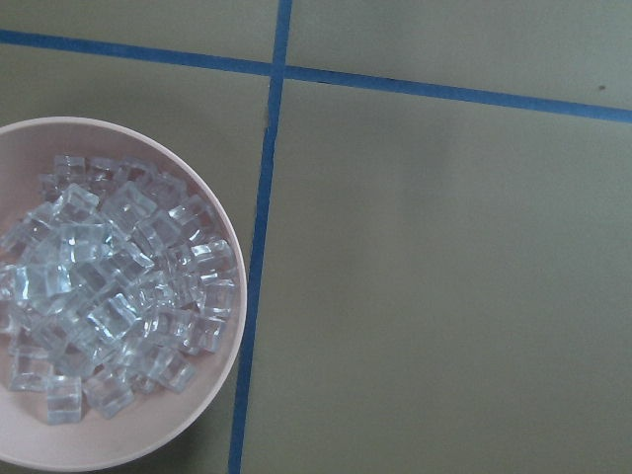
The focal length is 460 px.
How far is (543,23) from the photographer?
365mm

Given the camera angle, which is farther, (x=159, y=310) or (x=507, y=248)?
(x=507, y=248)

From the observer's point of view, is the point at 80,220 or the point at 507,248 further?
the point at 507,248

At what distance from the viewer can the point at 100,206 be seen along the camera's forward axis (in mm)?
304

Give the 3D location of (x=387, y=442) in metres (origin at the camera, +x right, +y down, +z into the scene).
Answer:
(0.057, 0.168, 0.369)

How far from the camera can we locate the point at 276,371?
1.188 feet

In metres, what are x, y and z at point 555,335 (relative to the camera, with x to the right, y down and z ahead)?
(0.196, 0.082, 0.375)

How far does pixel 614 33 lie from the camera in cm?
36.9

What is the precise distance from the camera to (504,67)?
0.365m

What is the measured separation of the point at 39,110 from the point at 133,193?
12.6cm

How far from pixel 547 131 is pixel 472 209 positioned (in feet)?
0.289

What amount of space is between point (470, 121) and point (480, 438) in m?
0.258

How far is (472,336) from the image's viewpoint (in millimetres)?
371

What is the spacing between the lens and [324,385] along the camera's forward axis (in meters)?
0.365

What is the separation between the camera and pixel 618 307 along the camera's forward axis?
1.237 feet

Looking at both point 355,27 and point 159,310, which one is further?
point 355,27

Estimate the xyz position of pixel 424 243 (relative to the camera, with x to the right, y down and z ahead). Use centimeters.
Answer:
(8.6, 0.6, 36.6)

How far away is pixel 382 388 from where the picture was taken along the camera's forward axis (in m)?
0.368

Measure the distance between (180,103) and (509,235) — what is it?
281 mm

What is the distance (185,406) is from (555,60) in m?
0.379

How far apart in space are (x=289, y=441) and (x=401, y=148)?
0.820 ft
